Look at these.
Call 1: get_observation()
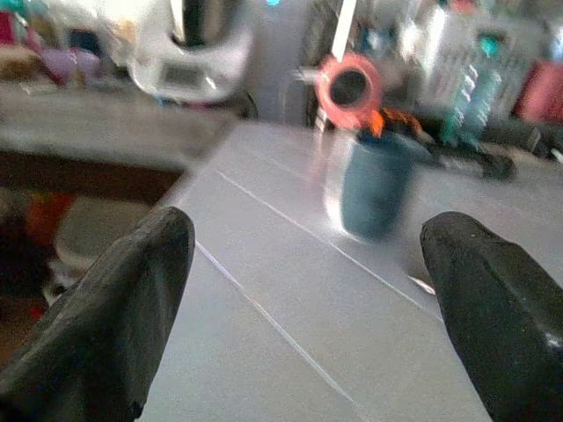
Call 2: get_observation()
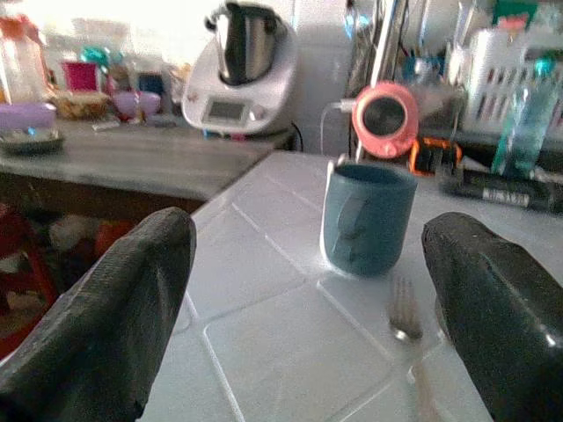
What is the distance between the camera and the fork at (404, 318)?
approximately 0.27 m
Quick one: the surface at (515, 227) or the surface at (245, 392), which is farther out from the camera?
the surface at (515, 227)
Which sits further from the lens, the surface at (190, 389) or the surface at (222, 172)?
the surface at (222, 172)
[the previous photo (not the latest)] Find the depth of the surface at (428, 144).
approximately 0.65 m
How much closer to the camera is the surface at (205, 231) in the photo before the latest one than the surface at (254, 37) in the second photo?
0.56 m
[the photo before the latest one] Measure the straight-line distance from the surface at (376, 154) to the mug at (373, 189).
approximately 0.03 m
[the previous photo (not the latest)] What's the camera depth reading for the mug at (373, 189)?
approximately 0.32 m
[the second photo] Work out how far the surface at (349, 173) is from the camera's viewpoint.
approximately 0.34 m
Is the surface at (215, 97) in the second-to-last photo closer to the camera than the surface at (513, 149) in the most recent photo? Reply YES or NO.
NO
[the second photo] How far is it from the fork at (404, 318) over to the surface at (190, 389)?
approximately 0.16 m
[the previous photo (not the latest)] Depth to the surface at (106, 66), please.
approximately 1.05 m
